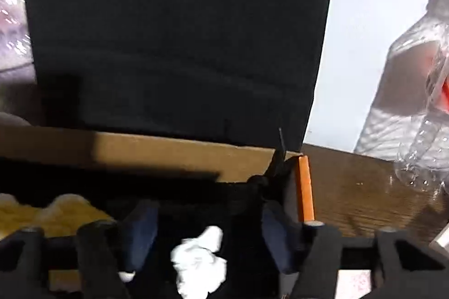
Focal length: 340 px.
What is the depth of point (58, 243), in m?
0.082
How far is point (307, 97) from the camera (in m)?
0.220
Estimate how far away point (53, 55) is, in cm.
27.9
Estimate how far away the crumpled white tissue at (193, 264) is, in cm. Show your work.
True span ≈ 3.2 cm
Endpoints: (173, 267), (226, 260)
Span in pixels = √((226 - 173)² + (267 - 260)²) = 53 px
Distance = focal length · true span / span in pixels = 340 · 3.2 / 53 = 20.5 cm
